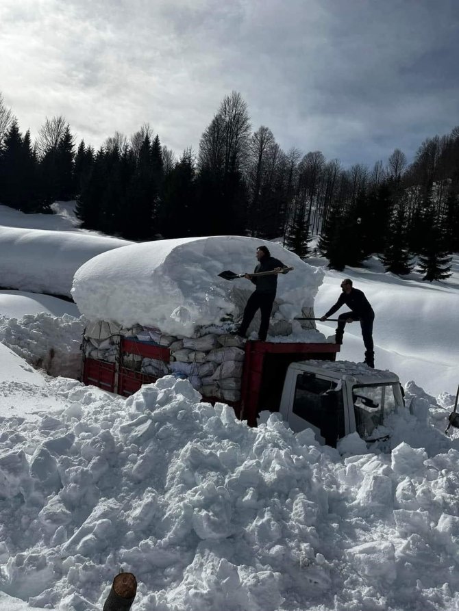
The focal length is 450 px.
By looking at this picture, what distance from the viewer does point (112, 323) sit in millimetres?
8656

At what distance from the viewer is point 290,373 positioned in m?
6.22

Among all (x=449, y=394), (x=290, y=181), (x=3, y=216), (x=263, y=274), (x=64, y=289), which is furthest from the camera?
(x=290, y=181)

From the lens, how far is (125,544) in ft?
11.7

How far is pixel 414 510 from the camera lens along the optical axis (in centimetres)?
406

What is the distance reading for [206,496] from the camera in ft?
12.7

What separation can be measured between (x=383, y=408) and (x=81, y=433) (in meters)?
3.70

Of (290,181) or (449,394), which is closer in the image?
(449,394)

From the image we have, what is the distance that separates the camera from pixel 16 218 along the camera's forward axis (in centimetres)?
3647

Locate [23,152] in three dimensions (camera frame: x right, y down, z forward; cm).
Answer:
(-1789, -1334, 3878)

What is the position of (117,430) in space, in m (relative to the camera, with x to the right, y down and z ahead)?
(-1.18, 1.32, 4.69)

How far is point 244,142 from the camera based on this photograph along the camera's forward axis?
40281mm

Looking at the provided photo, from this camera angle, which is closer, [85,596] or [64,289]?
[85,596]

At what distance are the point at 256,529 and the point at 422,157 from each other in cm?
6267

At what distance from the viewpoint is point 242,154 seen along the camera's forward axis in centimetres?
4006

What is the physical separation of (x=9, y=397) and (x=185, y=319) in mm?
2815

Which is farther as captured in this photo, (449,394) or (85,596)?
(449,394)

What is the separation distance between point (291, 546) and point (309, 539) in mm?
179

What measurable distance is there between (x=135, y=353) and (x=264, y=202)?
90.7ft

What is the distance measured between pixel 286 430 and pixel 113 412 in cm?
201

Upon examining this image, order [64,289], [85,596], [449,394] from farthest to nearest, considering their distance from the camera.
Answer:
[64,289] > [449,394] > [85,596]

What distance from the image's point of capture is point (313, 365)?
6.18 metres

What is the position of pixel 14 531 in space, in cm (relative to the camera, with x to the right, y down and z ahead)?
(-176, 185, 365)
